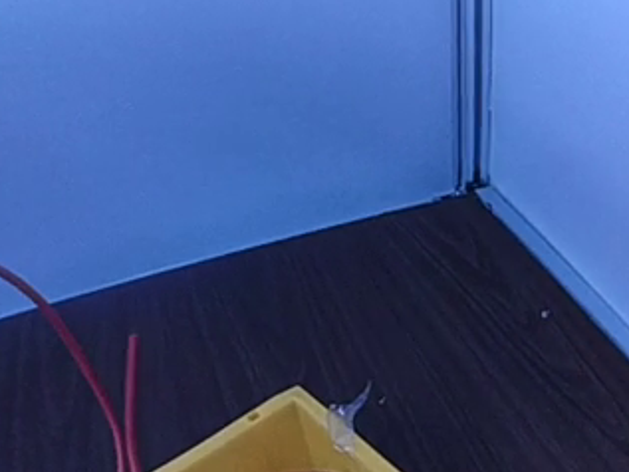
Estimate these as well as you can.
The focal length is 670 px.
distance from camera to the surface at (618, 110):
47.3 centimetres
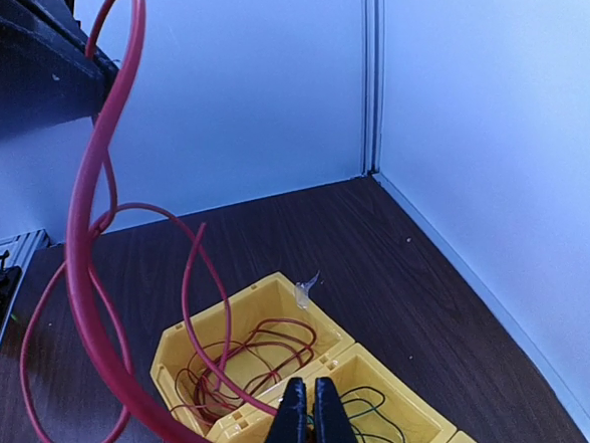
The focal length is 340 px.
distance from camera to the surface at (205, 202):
67.0 centimetres
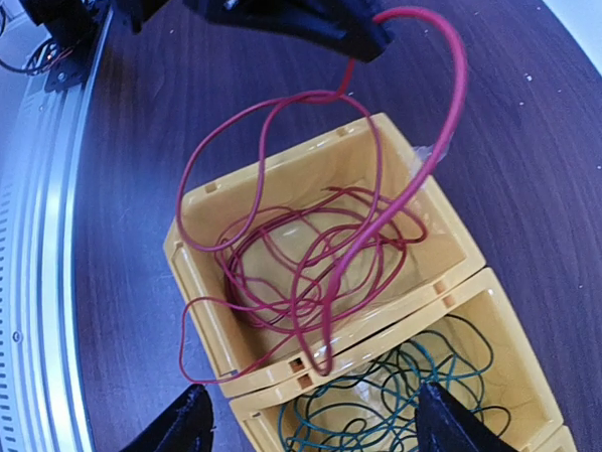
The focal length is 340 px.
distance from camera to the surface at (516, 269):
25.5 centimetres
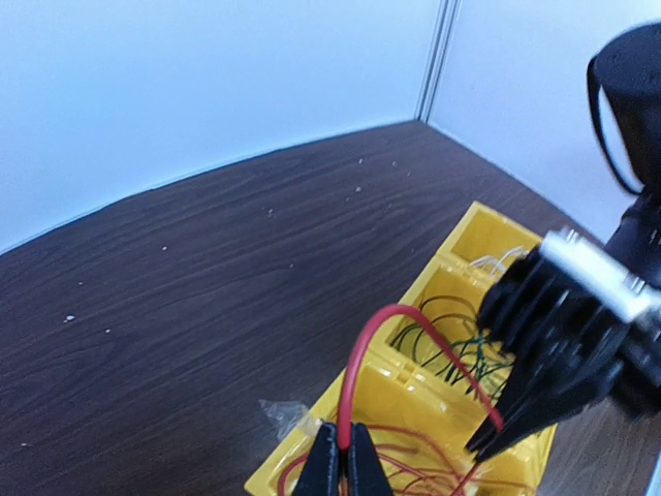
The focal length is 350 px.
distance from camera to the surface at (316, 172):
52.5 centimetres
